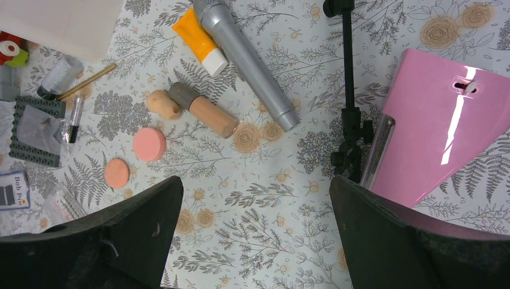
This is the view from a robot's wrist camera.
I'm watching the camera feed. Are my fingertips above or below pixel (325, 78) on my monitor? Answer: Below
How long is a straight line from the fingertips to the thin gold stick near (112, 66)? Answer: About 44 cm
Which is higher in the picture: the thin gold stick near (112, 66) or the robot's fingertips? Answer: The thin gold stick near (112, 66)
